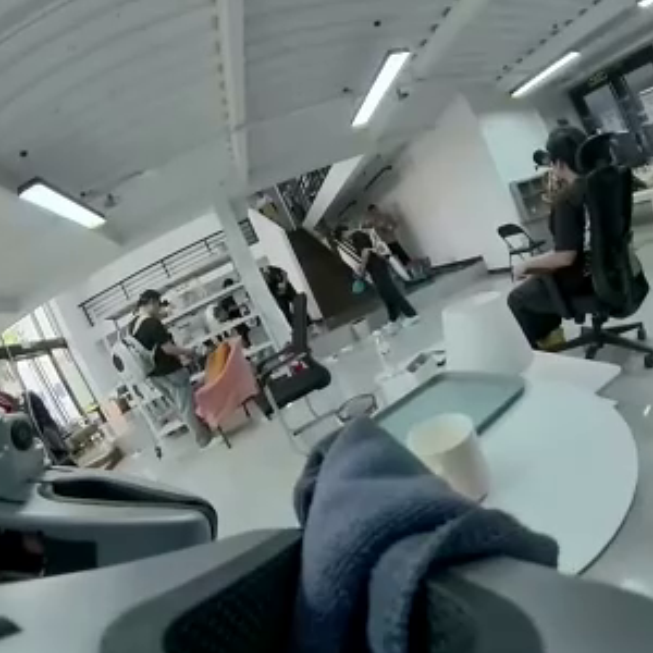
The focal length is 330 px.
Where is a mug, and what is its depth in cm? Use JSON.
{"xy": [445, 456], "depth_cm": 34.4}
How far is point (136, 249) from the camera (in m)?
3.85
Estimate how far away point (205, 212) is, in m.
3.88
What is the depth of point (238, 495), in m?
2.03
